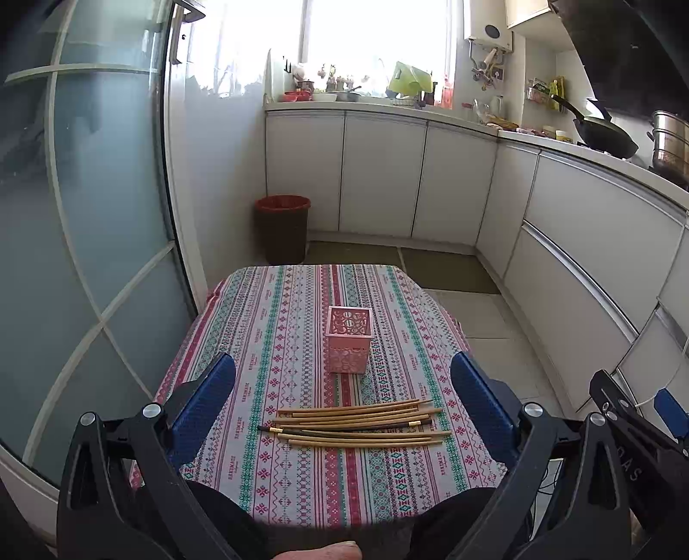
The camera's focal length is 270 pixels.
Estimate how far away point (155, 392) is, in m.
0.388
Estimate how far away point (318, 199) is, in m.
1.356
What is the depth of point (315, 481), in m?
0.294
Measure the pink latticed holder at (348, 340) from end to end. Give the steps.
Physical size: about 12.1 cm
Edge pixels: (346, 373), (350, 307)
Size in pixels = sqrt((350 - 346)^2 + (373 - 307)^2) = 66 px
